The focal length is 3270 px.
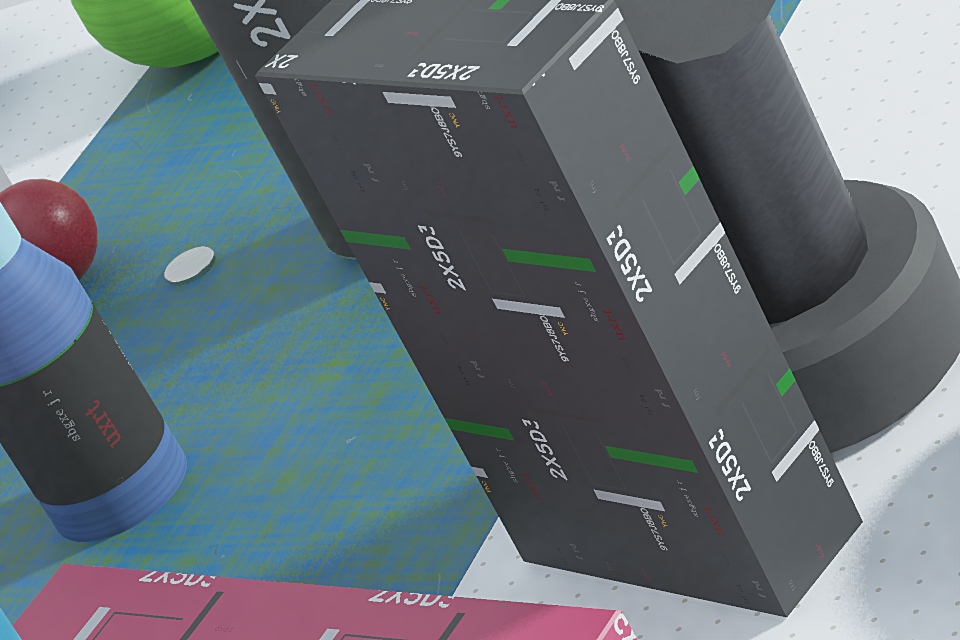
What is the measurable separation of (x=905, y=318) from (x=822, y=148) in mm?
49

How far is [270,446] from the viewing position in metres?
0.98

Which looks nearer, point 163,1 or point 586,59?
point 586,59

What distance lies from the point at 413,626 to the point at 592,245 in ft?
0.39

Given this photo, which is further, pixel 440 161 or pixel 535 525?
pixel 535 525

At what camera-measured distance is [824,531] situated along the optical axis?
2.687 ft

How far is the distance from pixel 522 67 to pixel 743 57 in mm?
98

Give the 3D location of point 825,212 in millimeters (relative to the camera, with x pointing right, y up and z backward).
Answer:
(89, 28, -845)

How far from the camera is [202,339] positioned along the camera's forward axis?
1050 millimetres

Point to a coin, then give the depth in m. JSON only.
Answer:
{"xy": [189, 266], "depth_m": 1.088}

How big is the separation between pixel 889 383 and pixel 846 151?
14.3 cm

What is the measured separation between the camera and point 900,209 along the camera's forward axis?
87.2 cm

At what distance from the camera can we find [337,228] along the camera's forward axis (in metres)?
1.03

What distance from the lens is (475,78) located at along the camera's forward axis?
0.74 metres

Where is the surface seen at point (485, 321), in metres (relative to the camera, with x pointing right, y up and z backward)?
(0.001, 0.000, -0.806)

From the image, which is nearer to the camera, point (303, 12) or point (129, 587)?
point (129, 587)

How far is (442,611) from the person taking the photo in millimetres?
813

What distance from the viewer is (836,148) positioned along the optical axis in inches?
38.53
